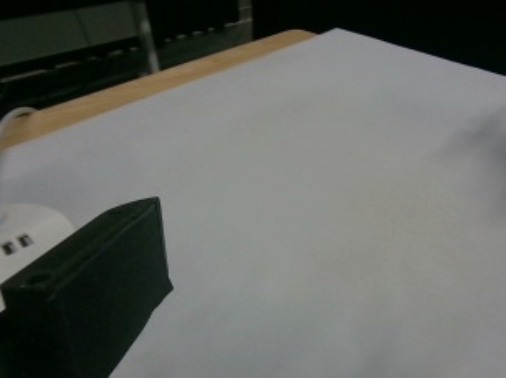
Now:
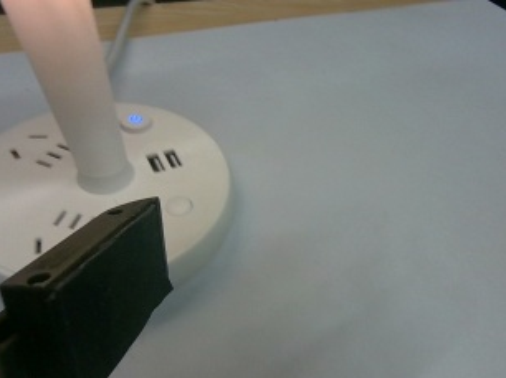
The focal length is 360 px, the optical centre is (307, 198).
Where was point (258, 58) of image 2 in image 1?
[125, 135]
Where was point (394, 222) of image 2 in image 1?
[244, 239]
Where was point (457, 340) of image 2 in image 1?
[295, 320]
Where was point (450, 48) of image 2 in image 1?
[305, 80]
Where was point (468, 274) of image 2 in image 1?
[309, 264]
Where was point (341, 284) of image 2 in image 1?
[193, 302]
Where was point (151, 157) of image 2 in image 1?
[5, 244]
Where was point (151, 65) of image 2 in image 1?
[24, 167]
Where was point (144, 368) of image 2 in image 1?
out of view
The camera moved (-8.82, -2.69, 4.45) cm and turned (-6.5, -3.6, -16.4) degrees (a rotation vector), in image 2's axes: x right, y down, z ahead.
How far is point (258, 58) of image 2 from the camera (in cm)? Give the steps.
In image 1: (125, 135)
Lens distortion: small
Without the rotation = (125, 135) rotated by (6.5, 3.6, 16.4) degrees = (177, 48)
Disparity in x = 177 - 258 = -81 px
Pixels from centre = 177 - 307 = -130 px
Depth = (focal length * move right - pixels from centre * move ahead) / disparity = (360 * (-8.82) - (-130) * 4.45) / (-81) = (-3175.2 - (-578.5)) / (-81) = -2596.7 / (-81) = 32.1 cm
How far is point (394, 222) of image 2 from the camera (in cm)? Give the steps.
In image 1: (244, 239)
Lens distortion: small
Without the rotation = (244, 239) rotated by (6.5, 3.6, 16.4) degrees = (264, 182)
Disparity in x = 264 - 394 = -130 px
Pixels from centre = 264 - 307 = -43 px
Depth = (focal length * move right - pixels from centre * move ahead) / disparity = (360 * (-8.82) - (-43) * 4.45) / (-130) = (-3175.2 - (-191.35)) / (-130) = -2983.85 / (-130) = 23.0 cm
